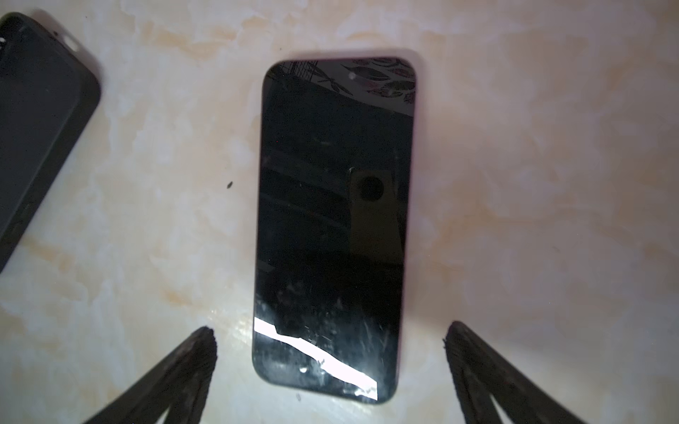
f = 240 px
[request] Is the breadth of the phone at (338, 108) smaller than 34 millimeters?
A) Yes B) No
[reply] B
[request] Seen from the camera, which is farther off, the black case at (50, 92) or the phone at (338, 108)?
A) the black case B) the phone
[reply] A
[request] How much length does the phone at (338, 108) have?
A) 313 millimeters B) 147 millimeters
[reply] B
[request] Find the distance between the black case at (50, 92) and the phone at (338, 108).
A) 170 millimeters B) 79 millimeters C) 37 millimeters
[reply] A
